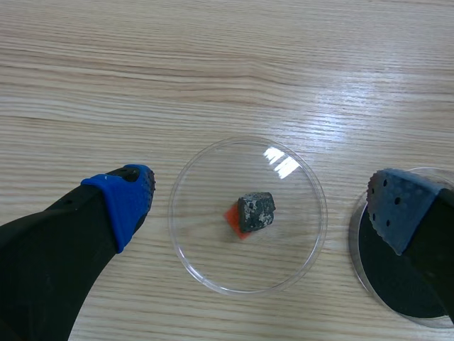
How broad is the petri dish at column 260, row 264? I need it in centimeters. 9.9 centimeters.
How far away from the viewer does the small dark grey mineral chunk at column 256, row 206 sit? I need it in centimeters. 15.7 centimeters.
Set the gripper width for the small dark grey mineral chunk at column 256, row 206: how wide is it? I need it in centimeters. 2.0 centimeters.
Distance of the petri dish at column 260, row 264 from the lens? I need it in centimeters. 17.1 centimeters.
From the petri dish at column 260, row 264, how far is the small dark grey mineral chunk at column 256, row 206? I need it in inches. 1.6 inches.
